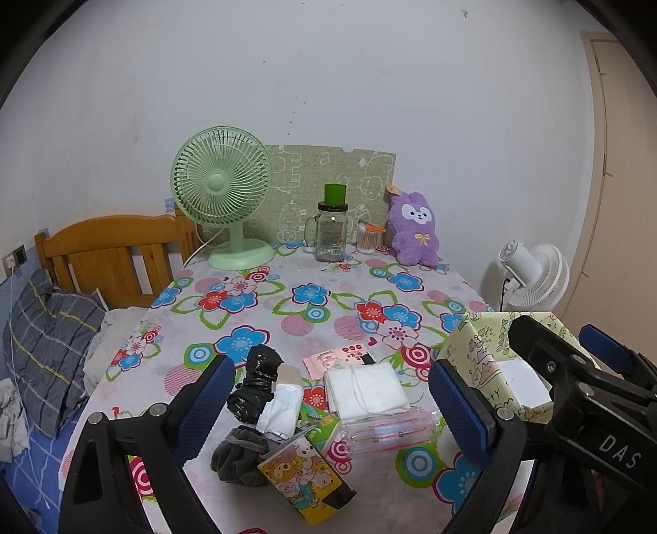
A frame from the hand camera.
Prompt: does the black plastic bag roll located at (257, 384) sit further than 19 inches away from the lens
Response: no

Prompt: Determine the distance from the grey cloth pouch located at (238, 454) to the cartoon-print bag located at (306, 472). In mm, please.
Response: 63 millimetres

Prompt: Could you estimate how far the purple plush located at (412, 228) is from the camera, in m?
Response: 0.616 metres

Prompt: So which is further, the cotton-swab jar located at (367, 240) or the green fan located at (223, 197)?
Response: the cotton-swab jar

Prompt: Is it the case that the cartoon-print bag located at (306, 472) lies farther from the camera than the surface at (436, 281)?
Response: no

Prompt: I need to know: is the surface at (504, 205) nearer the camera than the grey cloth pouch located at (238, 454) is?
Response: no

